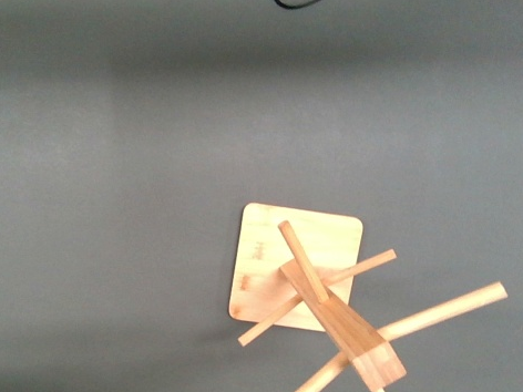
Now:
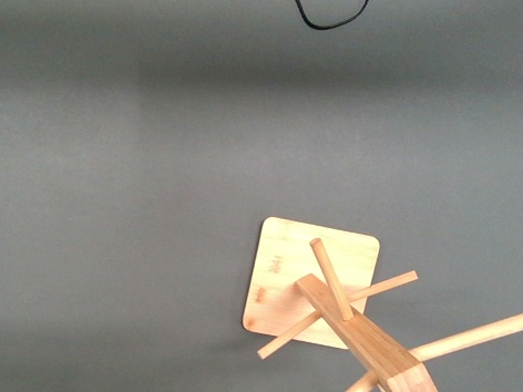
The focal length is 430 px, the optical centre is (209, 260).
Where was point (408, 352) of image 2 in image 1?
[375, 331]
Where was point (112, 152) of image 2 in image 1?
[88, 146]
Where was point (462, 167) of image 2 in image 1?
[443, 143]
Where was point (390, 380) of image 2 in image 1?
[356, 360]
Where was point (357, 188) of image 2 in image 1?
[337, 170]
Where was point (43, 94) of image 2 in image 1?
[15, 91]
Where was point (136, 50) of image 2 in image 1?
[106, 40]
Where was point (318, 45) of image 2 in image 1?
[290, 26]
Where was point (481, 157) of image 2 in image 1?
[462, 131]
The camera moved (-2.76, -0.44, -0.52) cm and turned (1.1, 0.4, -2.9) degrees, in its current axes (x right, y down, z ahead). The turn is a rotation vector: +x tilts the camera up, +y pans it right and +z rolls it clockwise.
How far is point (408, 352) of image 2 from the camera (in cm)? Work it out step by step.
In image 1: (375, 331)
Lens distortion: small
Without the rotation = (375, 331) rotated by (-1.1, -0.4, 2.9) degrees = (368, 348)
Shift in x = 368 − 408 = -40 px
Pixels from centre = 368 − 209 = 159 px
Depth = (focal length × move right − pixels from centre × move ahead) ÷ shift = (430 × (-2.76) − 159 × (-0.52)) ÷ (-40) = (-1186.8 − (-82.68)) ÷ (-40) = -1104.12 ÷ (-40) = 27.6 cm
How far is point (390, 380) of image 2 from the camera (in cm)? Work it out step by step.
In image 1: (356, 360)
Lens distortion: small
Without the rotation = (356, 360) rotated by (-1.1, -0.4, 2.9) degrees = (348, 376)
Shift in x = 348 − 390 = -42 px
Pixels from centre = 348 − 209 = 139 px
Depth = (focal length × move right − pixels from centre × move ahead) ÷ shift = (430 × (-2.76) − 139 × (-0.52)) ÷ (-42) = (-1186.8 − (-72.28)) ÷ (-42) = -1114.52 ÷ (-42) = 26.5 cm
